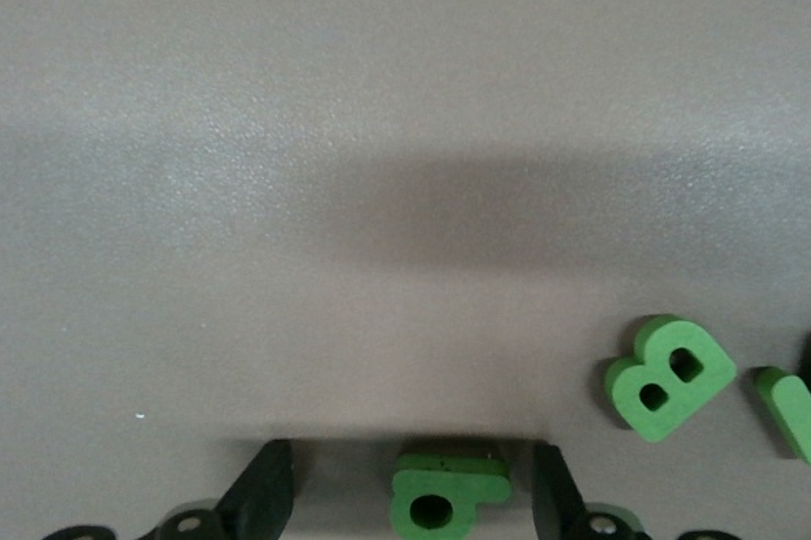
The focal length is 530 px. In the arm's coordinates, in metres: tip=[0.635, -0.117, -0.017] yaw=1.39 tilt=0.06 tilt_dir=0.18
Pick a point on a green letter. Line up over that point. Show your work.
Green letter: at (447, 499)
Going straight down, the gripper lands at: (410, 484)
Offset right in the picture ~ 0.011 m
Offset up in the picture ~ 0.003 m
Picture right, in the arm's axes = (cos(yaw), sin(yaw)) = (cos(1.39), sin(1.39)) = (0.180, 0.984)
Picture up, in the arm's axes = (-sin(yaw), cos(yaw)) = (-0.984, 0.180)
Move = offset right * picture right + offset up * picture up = 0.011 * (0.180, 0.984) + 0.003 * (-0.984, 0.180) = (-0.001, 0.011) m
Target = tip + move = (0.635, -0.117) + (-0.001, 0.011) = (0.634, -0.106) m
Length of the move = sqrt((-0.001)**2 + 0.011**2) = 0.011 m
Lined up before moving (within 0.02 m)? 0.011 < 0.02, so yes
